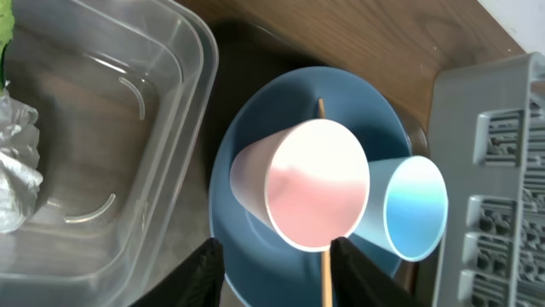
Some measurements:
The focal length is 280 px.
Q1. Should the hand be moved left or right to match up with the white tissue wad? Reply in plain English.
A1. Left for the white tissue wad.

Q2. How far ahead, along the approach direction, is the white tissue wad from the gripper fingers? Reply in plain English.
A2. Something like 4.3 cm.

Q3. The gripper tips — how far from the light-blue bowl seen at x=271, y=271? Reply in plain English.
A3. 15.3 cm.

